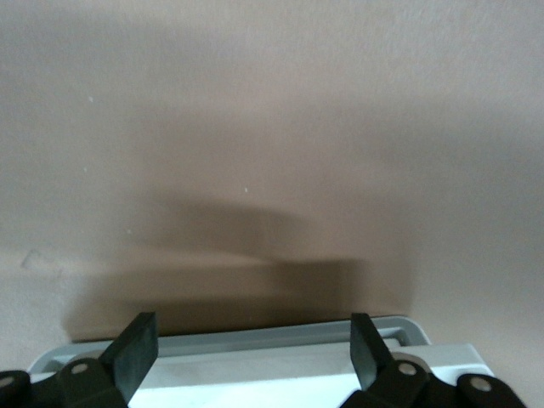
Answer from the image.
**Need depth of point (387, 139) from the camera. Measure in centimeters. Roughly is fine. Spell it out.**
Eighteen centimetres.

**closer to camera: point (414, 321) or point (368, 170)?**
Point (368, 170).

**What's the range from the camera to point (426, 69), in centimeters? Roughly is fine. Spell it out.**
Seventeen centimetres.

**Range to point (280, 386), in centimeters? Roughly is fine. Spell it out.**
Seventeen centimetres.

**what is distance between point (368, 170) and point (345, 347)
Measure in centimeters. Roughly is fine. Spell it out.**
Ten centimetres.

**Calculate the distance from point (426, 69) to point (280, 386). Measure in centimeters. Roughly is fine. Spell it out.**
Eighteen centimetres.

